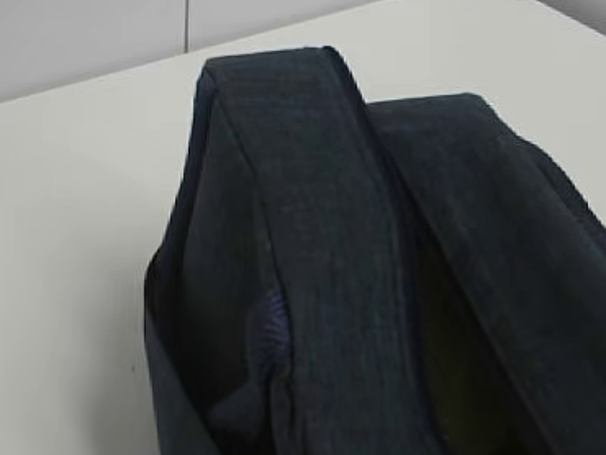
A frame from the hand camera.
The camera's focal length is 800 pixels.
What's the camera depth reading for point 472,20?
Around 73.3 cm
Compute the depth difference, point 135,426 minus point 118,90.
Around -20.4 cm
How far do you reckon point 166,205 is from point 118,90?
Around 13.6 cm
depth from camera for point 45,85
Around 60.1 cm
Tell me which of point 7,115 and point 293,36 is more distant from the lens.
Point 293,36
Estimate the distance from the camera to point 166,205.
Around 51.1 cm
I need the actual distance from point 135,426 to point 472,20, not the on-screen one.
Around 50.0 cm
